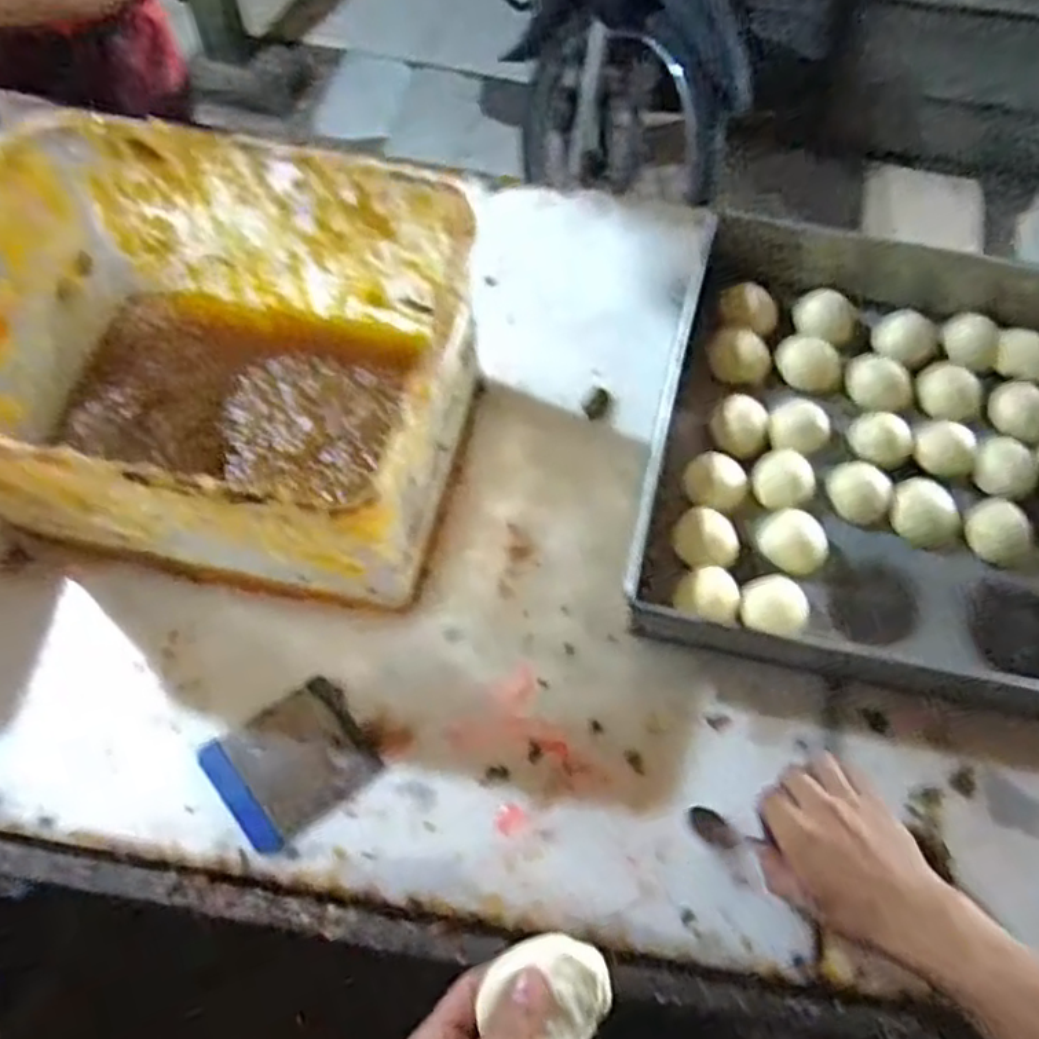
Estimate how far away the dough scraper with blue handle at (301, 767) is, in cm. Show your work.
Edge pixels: (226, 809), (360, 725)
Actual size: about 12.1 cm
Size in the image = sqrt((360 - 226)^2 + (809 - 725)^2) = 158 px
Focal length: about 880 px
Distance from the camera = focal length * actual size / size in the image = 880 * 12.1 / 158 = 67.4 cm
